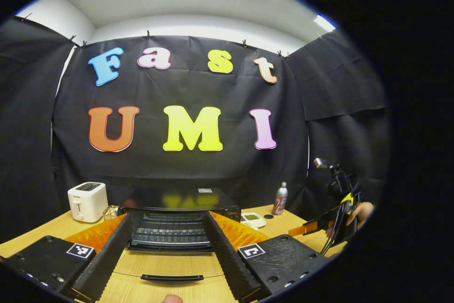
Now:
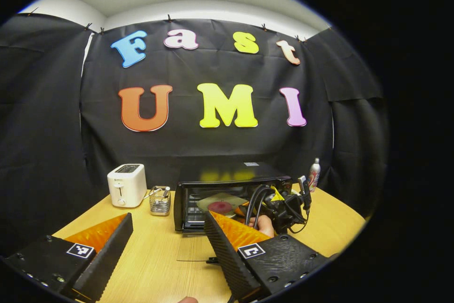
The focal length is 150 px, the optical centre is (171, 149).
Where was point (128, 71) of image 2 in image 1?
[100, 90]
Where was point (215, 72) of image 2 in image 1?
[184, 94]
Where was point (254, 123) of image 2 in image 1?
[219, 147]
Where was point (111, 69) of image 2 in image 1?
[85, 86]
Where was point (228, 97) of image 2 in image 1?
[194, 120]
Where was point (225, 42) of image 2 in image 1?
[198, 61]
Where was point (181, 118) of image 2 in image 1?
[145, 140]
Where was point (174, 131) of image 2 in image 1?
[137, 153]
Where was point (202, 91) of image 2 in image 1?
[168, 114]
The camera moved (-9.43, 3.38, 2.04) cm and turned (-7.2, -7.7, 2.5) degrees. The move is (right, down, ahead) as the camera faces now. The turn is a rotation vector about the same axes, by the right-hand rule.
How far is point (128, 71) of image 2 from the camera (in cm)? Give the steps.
Match in image 1: (100, 90)
Lens distortion: too large to triangulate
Depth by eye ≈ 75.5 cm
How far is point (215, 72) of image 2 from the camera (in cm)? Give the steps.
Match in image 1: (184, 94)
Lens distortion: too large to triangulate
Depth by eye ≈ 76.0 cm
